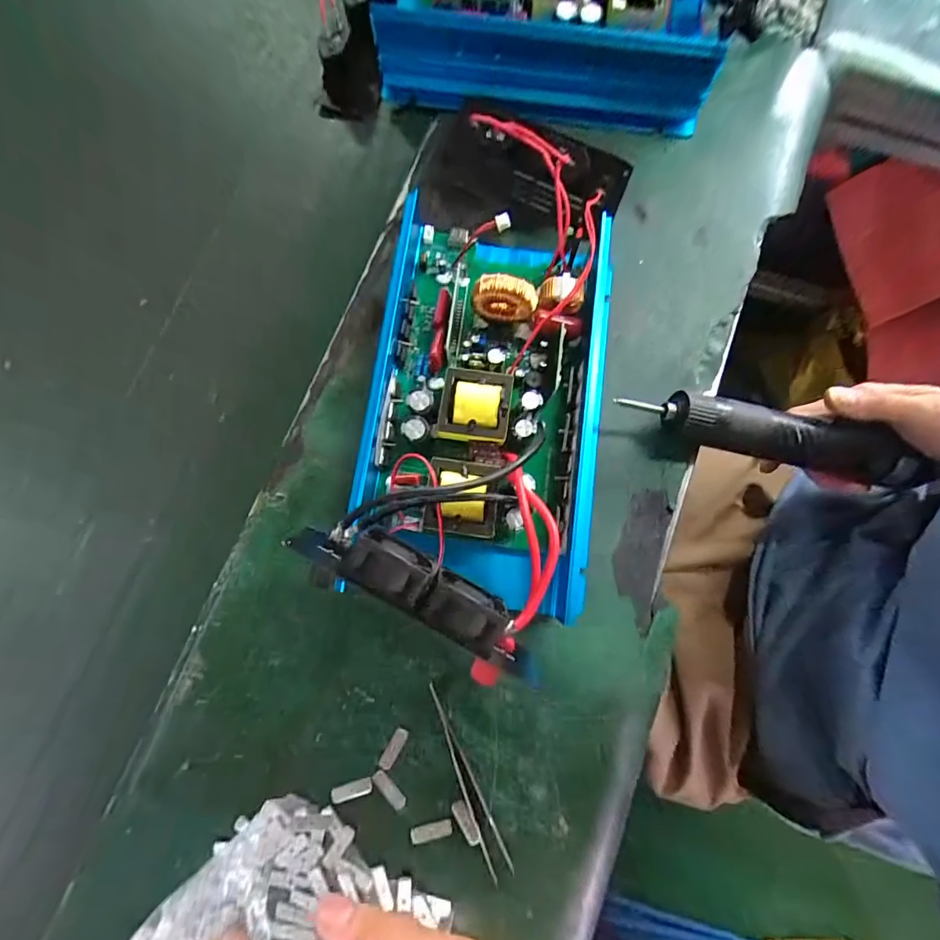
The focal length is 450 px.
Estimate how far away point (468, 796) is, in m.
0.28
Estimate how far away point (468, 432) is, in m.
0.24
